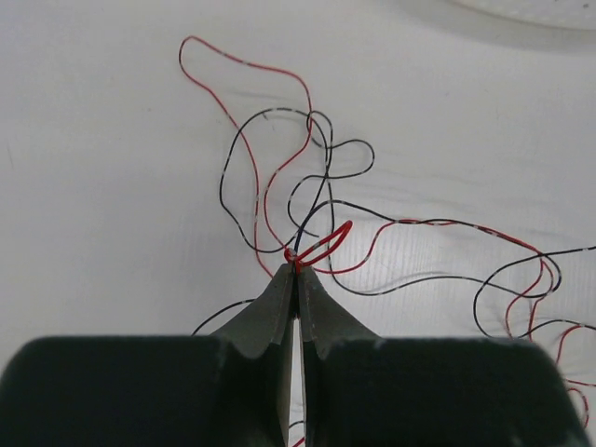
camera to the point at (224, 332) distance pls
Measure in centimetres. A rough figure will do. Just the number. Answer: 8
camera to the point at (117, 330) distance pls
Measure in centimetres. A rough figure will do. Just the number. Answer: 26
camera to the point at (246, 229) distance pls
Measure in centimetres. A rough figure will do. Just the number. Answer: 26
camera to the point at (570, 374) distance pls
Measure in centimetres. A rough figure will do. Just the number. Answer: 26
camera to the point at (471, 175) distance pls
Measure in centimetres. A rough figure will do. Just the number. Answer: 27
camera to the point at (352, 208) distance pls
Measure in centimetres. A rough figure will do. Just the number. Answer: 26
